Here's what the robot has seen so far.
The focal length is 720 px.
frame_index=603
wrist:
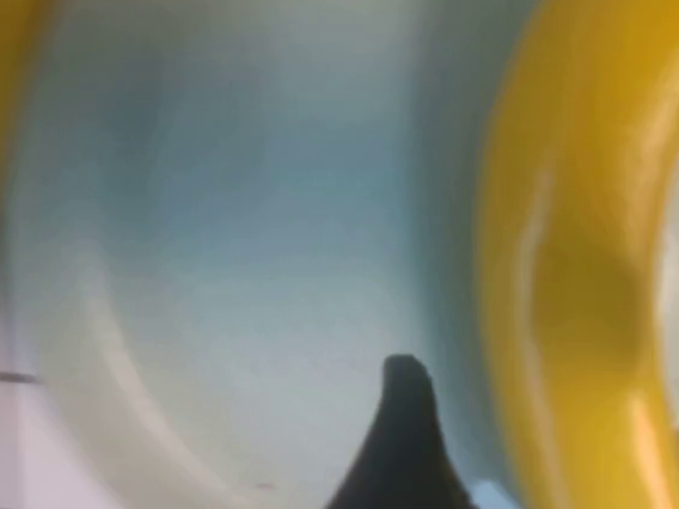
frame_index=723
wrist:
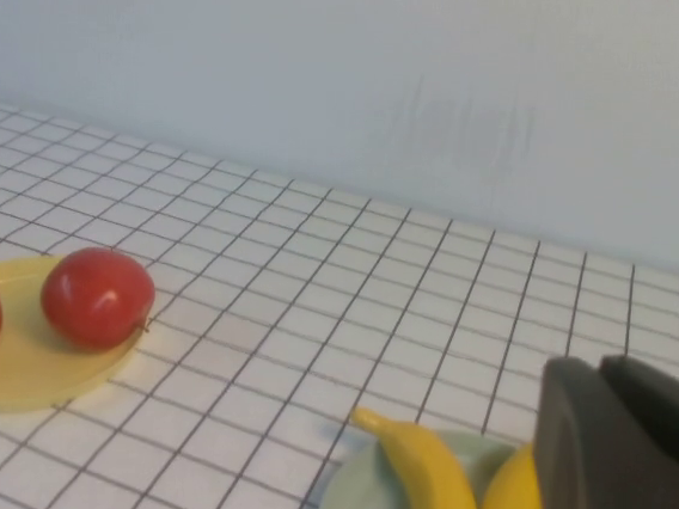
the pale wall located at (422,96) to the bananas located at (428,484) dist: 17 inches
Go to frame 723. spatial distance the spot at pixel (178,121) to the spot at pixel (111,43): 4 inches
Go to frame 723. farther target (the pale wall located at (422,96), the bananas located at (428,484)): The pale wall
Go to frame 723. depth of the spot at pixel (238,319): 24 inches
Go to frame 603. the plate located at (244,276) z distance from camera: 7 inches
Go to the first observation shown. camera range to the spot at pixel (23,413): 7 inches
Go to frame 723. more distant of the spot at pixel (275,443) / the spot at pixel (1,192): The spot at pixel (1,192)
